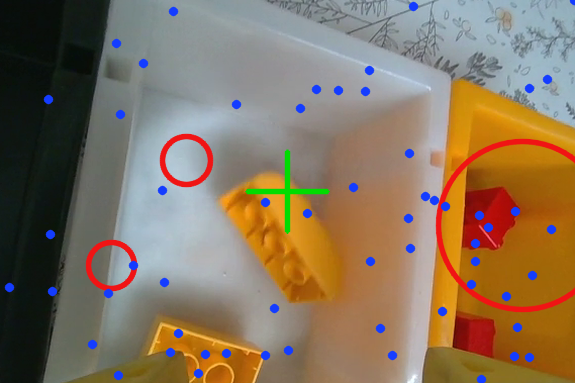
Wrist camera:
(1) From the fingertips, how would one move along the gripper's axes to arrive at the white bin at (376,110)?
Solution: You'd move 31mm right, 42mm up and 102mm forward.
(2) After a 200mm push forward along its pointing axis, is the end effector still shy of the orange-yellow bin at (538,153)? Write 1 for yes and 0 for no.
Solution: 0
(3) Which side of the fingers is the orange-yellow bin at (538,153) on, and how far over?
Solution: Around 118mm right.
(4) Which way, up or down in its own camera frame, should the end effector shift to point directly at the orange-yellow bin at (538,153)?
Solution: Move up in the image.
